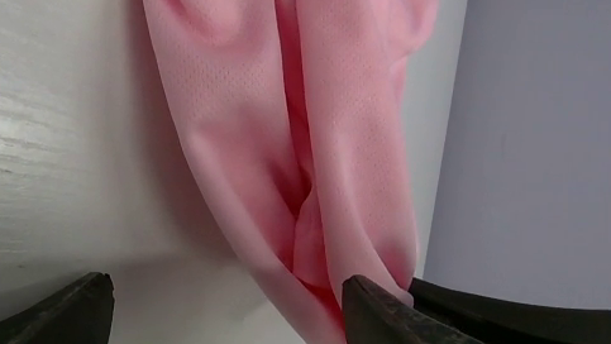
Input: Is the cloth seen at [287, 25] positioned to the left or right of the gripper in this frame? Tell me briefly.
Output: The answer is right.
